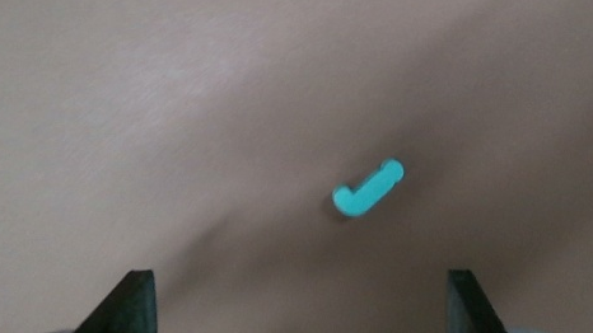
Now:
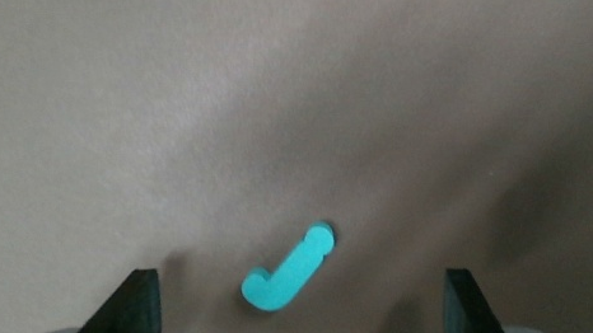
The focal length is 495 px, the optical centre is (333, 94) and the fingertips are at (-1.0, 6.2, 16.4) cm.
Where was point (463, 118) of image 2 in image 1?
[501, 102]
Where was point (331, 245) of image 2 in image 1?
[401, 175]
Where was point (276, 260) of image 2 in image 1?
[358, 181]
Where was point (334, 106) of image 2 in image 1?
[413, 76]
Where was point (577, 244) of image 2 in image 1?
[562, 203]
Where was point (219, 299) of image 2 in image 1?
[309, 205]
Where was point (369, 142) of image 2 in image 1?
[434, 107]
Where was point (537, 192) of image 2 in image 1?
[542, 162]
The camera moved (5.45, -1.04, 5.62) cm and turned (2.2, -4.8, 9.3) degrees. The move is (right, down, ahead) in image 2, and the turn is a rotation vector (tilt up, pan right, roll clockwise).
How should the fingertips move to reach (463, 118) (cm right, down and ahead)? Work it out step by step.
In image 1: (501, 102)
Lens distortion: small
With the camera's turn undone = (501, 102) rotated by (-2.2, 4.8, -9.3) degrees = (549, 90)
Shift in x = 549 - 463 = 86 px
Pixels from centre = 549 - 333 = 216 px
Depth = (focal length · move right - pixels from centre · move ahead) / shift = (495 · 5.45 - 216 · 5.62) / 86 = (2697.75 - 1213.92) / 86 = 1483.83 / 86 = 17.3 cm
Right of the camera = (x - centre x) · depth / focal length = (463 - 333) · 17.3 / 495 = 4.5 cm
Down from the camera = (y - centre y) · depth / focal length = (118 - 94) · 17.3 / 495 = 0.8 cm
From the fingertips = (right, down, depth) - fingertips = (4.5, 0.8, 17.3) - (-1.0, 6.2, 16.4) = (5.5, -5.4, 0.9) cm
Would closing now pinch that exact spot? no
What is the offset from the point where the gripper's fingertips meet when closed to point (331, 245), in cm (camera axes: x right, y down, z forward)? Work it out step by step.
In image 1: (401, 175)
Lens distortion: small
With the camera's turn undone = (401, 175) rotated by (-2.2, 4.8, -9.3) degrees = (458, 180)
Shift in x = 458 - 331 = 127 px
Pixels from centre = 458 - 333 = 125 px
Depth = (focal length · move right - pixels from centre · move ahead) / shift = (495 · 5.45 - 125 · 5.62) / 127 = (2697.75 - 702.5) / 127 = 1995.25 / 127 = 15.7 cm
Right of the camera = (x - centre x) · depth / focal length = (331 - 333) · 15.7 / 495 = -0.1 cm
Down from the camera = (y - centre y) · depth / focal length = (245 - 94) · 15.7 / 495 = 4.8 cm
From the fingertips = (right, down, depth) - fingertips = (-0.1, 4.8, 15.7) - (-1.0, 6.2, 16.4) = (0.9, -1.4, -0.7) cm
Would closing now pinch that exact spot? maybe
